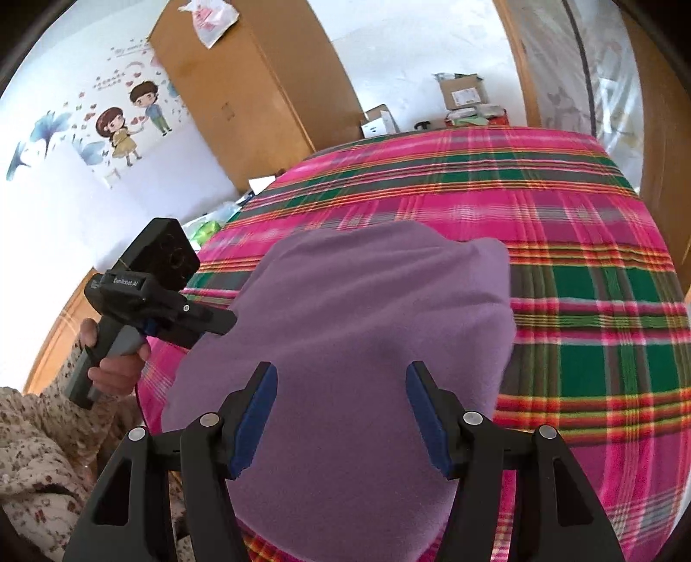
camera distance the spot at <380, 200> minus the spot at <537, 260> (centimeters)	16.3
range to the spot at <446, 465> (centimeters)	6.1
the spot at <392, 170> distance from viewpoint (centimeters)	40.5
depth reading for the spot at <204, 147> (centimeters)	140.8
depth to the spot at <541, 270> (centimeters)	17.3
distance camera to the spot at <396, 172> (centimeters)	39.3
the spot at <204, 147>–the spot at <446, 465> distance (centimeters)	195.3
